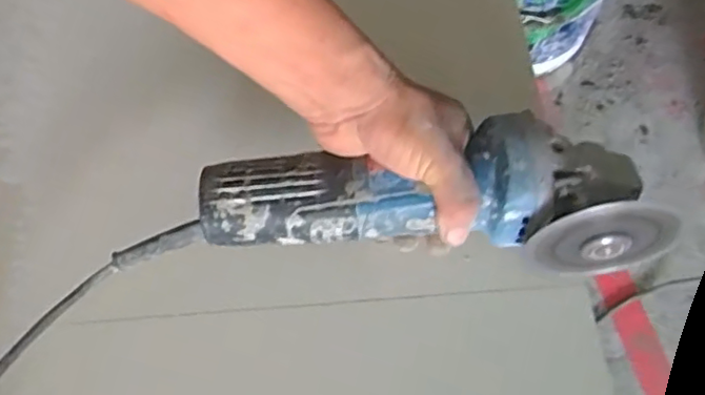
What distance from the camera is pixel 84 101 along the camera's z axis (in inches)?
20.37

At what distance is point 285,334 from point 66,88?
10.77 inches

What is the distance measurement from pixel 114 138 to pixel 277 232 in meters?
0.20

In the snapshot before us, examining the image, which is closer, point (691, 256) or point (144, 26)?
point (144, 26)

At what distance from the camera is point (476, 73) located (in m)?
0.61

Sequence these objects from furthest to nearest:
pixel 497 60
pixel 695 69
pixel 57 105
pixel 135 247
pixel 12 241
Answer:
pixel 695 69 > pixel 497 60 > pixel 57 105 > pixel 12 241 > pixel 135 247

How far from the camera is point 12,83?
20.47 inches

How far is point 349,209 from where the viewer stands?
0.38 metres

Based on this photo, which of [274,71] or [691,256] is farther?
[691,256]

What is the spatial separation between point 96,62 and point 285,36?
29.0 centimetres

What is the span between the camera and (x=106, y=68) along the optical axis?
53.3 cm

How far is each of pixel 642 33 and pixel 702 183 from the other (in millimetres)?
256

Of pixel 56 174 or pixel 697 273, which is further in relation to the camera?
pixel 697 273

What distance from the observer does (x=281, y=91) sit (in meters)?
0.35

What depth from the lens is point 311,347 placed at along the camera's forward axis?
1.572 feet

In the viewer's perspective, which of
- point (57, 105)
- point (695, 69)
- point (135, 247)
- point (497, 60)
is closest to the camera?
point (135, 247)

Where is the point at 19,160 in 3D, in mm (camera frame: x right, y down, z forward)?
(-258, -29, 486)

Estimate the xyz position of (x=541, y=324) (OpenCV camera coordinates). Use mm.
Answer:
(145, 97, 480)

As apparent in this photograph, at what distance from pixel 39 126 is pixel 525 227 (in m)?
0.38

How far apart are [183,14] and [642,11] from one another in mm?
920

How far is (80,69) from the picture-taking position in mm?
528

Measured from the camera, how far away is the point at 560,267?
0.40 meters

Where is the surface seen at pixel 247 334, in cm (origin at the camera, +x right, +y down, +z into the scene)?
(-7.9, 10.4, 47.3)
